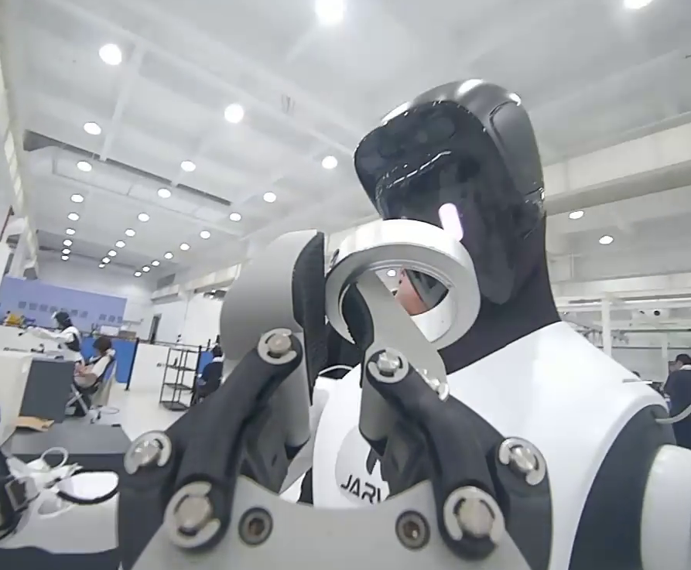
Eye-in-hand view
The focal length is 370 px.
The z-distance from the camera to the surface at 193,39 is 538 cm.
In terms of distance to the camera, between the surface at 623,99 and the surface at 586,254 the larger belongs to the surface at 586,254.
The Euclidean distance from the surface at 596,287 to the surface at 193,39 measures 969 cm.
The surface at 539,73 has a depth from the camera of 549 cm.
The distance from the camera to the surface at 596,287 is 870 cm.
